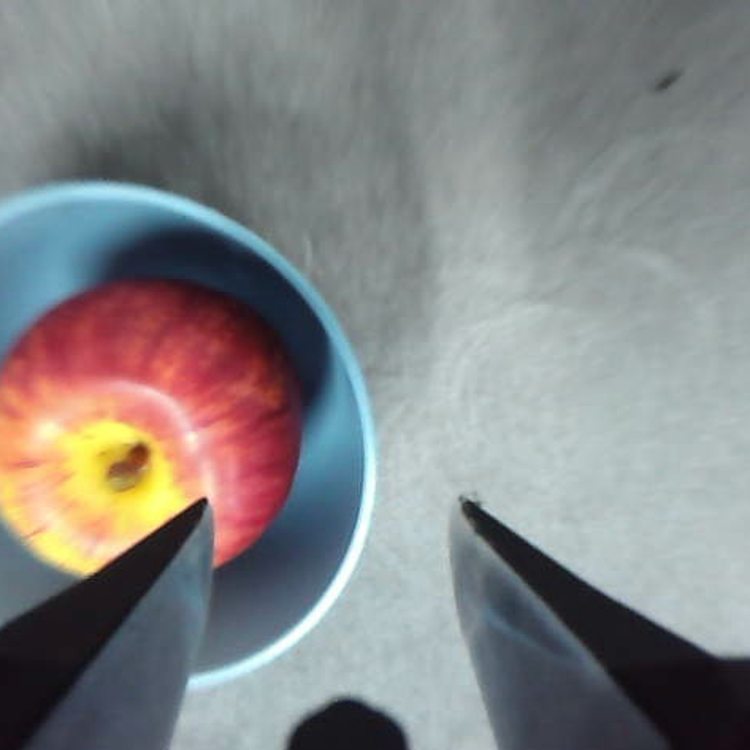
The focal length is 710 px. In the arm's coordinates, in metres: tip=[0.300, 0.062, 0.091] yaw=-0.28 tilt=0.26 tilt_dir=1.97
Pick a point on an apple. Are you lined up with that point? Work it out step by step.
Apple: at (143, 420)
Going straight down, the gripper lands at: (363, 457)
Error right in the image ≈ -0.048 m
Error up in the image ≈ 0.011 m
Image right, in the arm's axes = (cos(yaw), sin(yaw)) = (cos(-0.28), sin(-0.28)) = (0.961, -0.276)
Image up, in the arm's axes = (-sin(yaw), cos(yaw)) = (0.276, 0.961)
Move = error right × image right + error up × image up = -0.048 × (0.961, -0.276) + 0.011 × (0.276, 0.961) = (-0.043, 0.024) m
Goal = tip + move = (0.300, 0.062) + (-0.043, 0.024) = (0.257, 0.086) m
Length of the move = √((-0.043)² + 0.024²) = 0.049 m
Lined up (within 0.02 m)? 0.049 ≥ 0.02, so no
